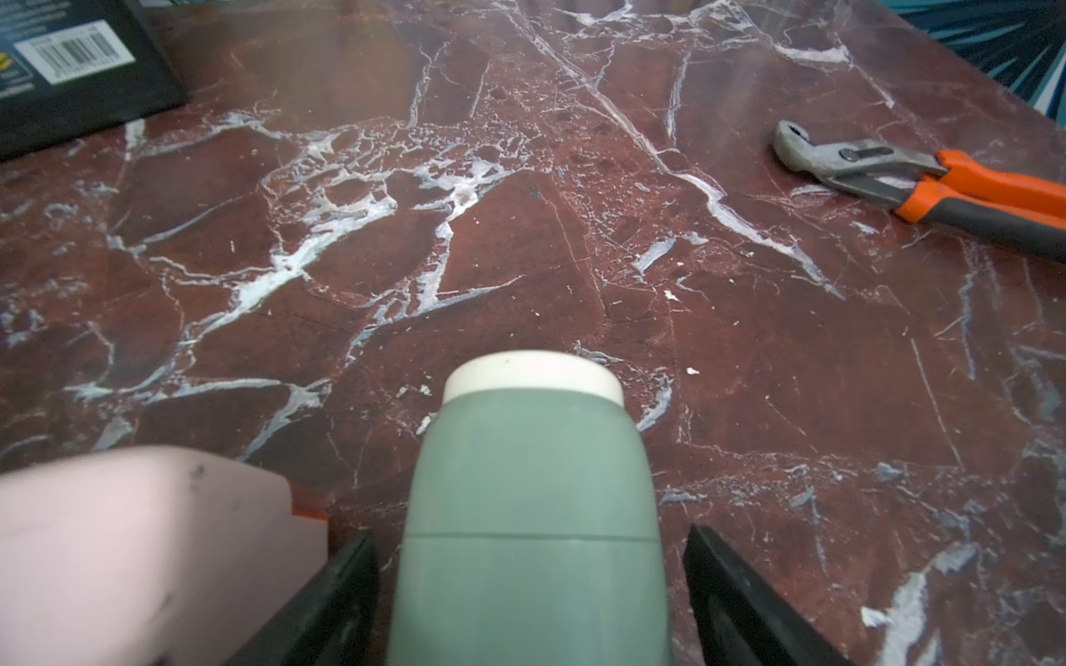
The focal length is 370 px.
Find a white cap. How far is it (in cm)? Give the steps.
Location: (549, 368)
Endpoints: (448, 376), (616, 378)
Size in the image = sqrt((616 - 448)**2 + (378 - 376)**2) = 168 px
True size ~ 4.2 cm
Depth = focal length * true size / size in the image = 370 * 4.2 / 168 = 9.2 cm
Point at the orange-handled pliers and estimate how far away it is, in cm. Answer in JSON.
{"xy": [945, 197], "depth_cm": 21.3}
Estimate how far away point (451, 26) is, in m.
0.315
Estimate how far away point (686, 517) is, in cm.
14.8
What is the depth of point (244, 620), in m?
0.084
